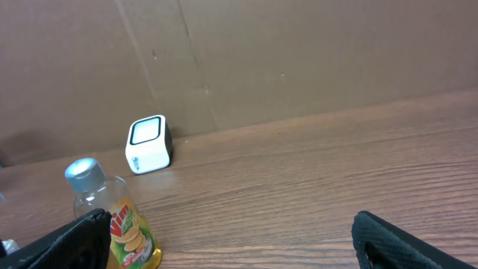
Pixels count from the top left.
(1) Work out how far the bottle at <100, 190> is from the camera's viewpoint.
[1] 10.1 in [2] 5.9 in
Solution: 1
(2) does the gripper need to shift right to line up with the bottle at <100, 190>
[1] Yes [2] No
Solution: 2
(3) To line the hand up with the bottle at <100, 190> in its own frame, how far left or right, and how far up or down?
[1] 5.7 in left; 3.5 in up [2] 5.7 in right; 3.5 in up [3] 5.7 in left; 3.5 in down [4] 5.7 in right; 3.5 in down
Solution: 3
